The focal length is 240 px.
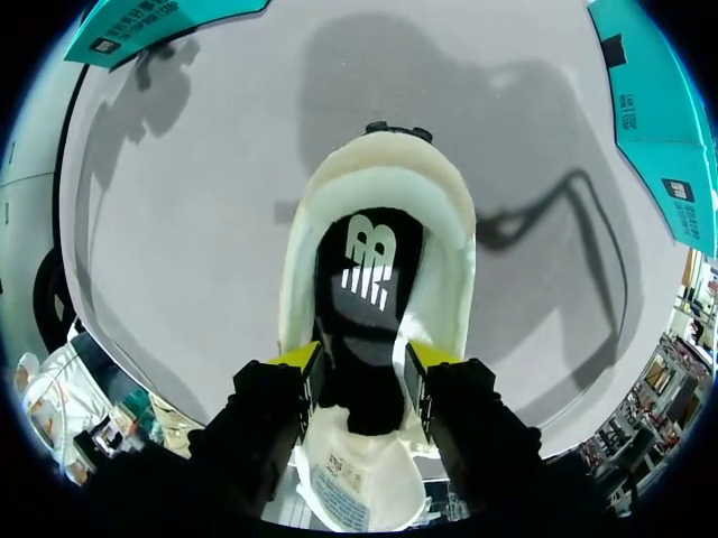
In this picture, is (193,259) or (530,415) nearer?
(193,259)

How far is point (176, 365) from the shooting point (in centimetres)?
23.6

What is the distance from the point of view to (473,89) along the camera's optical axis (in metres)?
0.14

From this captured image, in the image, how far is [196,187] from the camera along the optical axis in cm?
16.8

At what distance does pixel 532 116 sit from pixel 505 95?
30 mm

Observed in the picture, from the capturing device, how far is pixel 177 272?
7.58 inches

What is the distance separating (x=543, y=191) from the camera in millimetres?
154

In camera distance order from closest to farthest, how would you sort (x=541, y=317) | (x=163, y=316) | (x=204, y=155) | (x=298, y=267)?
(x=298, y=267)
(x=204, y=155)
(x=541, y=317)
(x=163, y=316)

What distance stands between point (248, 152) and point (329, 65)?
0.09 meters

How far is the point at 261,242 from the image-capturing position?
17.9 centimetres

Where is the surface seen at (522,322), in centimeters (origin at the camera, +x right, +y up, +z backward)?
(15.2, -6.2, -18.7)

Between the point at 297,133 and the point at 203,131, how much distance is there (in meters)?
0.10

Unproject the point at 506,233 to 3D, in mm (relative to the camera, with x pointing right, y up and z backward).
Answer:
(114, 20, -166)

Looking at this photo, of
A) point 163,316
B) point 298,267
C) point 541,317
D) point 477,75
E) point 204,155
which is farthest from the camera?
point 163,316

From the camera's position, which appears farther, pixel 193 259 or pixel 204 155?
pixel 193 259

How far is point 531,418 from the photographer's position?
234 millimetres

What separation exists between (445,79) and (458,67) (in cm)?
1.8

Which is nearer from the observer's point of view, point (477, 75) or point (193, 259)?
point (477, 75)

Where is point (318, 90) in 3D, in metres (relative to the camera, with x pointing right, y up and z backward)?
(-0.035, 0.127, -0.144)

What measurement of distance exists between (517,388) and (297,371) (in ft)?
0.90

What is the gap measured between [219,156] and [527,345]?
1.132 ft

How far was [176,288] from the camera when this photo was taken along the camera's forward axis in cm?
19.8

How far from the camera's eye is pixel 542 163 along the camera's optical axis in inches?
5.79
